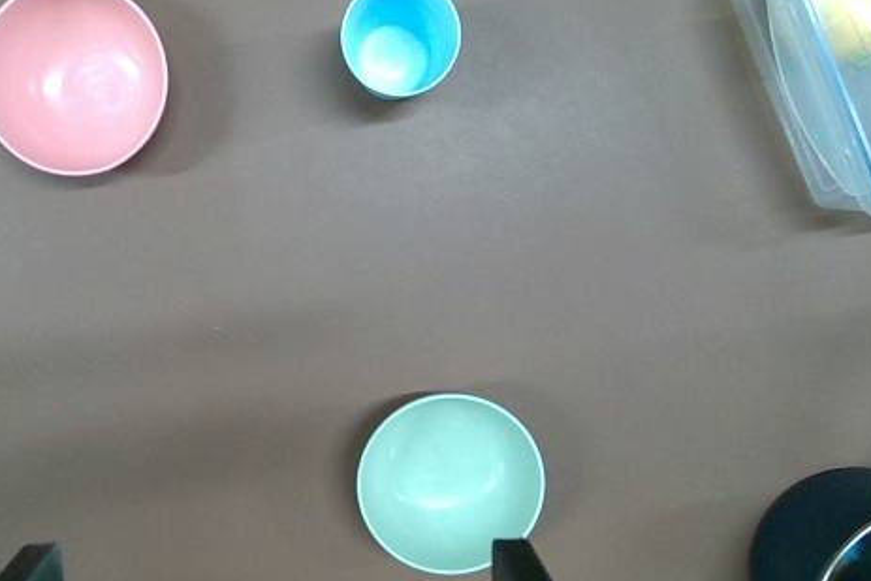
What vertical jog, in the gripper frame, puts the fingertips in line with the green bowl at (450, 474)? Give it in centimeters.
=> 13.6 cm down
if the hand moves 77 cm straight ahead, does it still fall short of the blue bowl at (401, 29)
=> no
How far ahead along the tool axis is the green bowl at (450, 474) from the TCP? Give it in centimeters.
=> approximately 39.4 cm
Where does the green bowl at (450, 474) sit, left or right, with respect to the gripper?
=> right
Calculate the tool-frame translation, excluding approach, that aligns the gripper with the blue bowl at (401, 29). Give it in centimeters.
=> 6.8 cm right, 20.3 cm up
